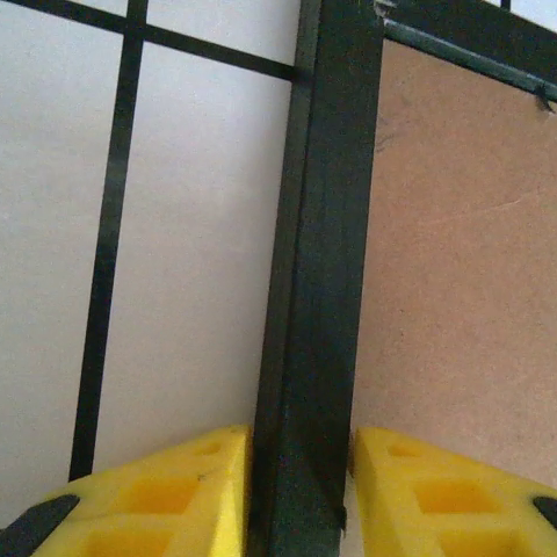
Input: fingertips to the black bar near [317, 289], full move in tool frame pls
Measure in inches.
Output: Estimate: 0.1 inches to the right, 1.2 inches up and 0.5 inches forward.
